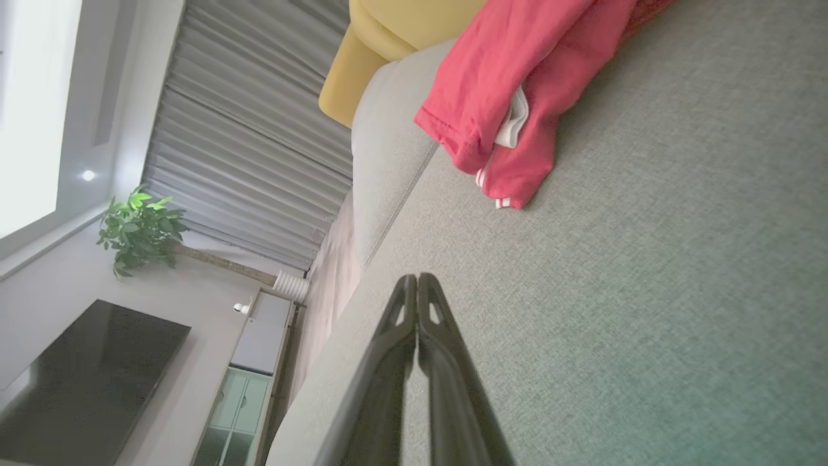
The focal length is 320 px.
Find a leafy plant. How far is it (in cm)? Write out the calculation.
Location: (140, 227)
Opposite edges: (126, 200), (159, 264)
Apparent size = √((159 - 126)² + (264 - 200)²) = 72 px
True size ≈ 64.8 cm
Depth = focal length · true size / apparent size = 320 · 64.8 / 72 = 288.0 cm
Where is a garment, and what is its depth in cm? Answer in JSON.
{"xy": [510, 96], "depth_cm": 18.6}
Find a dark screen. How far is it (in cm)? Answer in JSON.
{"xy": [84, 382], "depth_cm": 192.1}
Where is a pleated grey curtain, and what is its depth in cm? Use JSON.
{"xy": [245, 149], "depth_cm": 346.2}
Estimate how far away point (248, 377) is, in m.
2.30
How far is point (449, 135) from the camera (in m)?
0.27
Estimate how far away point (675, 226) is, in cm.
12.8
